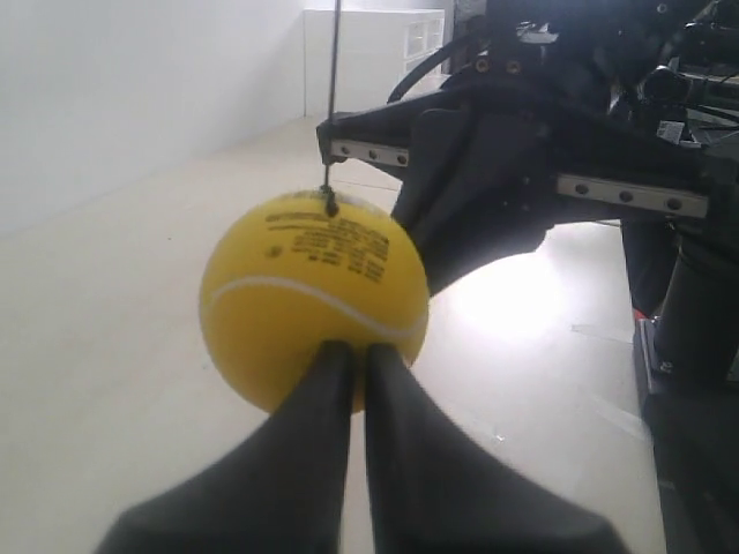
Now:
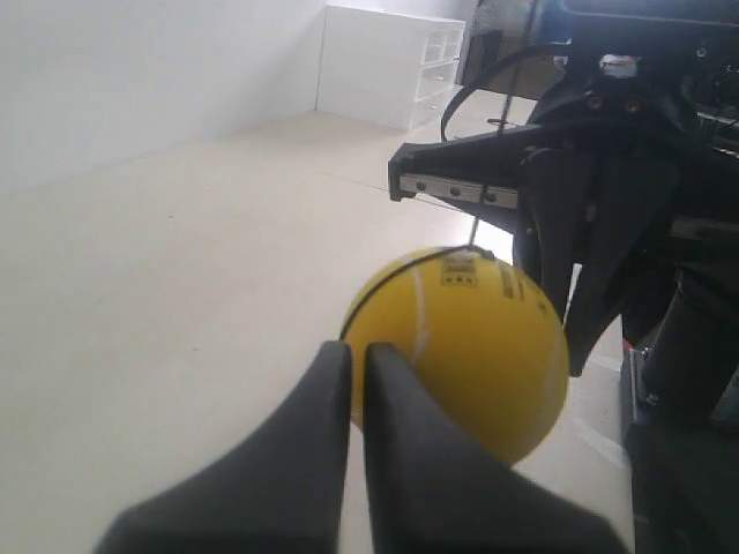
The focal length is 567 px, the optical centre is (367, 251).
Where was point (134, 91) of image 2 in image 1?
[122, 118]
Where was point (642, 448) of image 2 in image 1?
[660, 417]
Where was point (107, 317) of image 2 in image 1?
[117, 345]
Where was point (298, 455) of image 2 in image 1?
on the gripper
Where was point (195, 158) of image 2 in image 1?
[190, 177]
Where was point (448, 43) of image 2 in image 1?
[430, 33]
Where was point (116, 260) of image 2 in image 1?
[120, 287]
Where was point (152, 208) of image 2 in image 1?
[152, 231]
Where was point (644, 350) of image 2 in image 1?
[654, 318]
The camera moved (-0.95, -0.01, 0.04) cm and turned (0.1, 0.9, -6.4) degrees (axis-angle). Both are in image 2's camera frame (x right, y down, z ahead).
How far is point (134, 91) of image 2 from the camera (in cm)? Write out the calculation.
Match in image 1: (122, 118)
Lens distortion: small
With the camera's turn undone = (122, 118) rotated by (-0.1, -0.9, 6.4) degrees = (128, 91)
Parallax in x = 128 - 134 = -6 px, too small to triangulate
Depth ≈ 79.8 cm
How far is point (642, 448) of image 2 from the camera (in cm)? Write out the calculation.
Match in image 1: (660, 417)
Lens distortion: small
With the camera's turn undone = (660, 417) rotated by (-0.1, -0.9, 6.4) degrees = (629, 448)
Parallax in x = 629 - 642 = -13 px
Pixels from centre = 629 - 367 = 262 px
Depth = (focal length * move right - pixels from centre * move ahead) / parallax = (567 * (-0.95) - 262 * 0.04) / (-13) = (-538.65 - 10.48) / (-13) = -549.13 / (-13) = 42.2 cm
